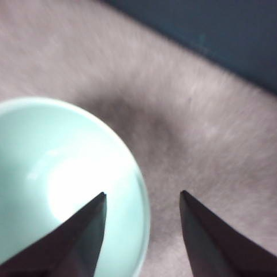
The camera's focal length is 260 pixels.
the dark tray at x=241, y=40 side relative to gripper (left/right): Right
EE-frame vertical error the dark tray at x=241, y=40: 0.070 m up
forward distance from the jaw tips along the gripper's pointing direction to the dark tray at x=241, y=40: 0.075 m
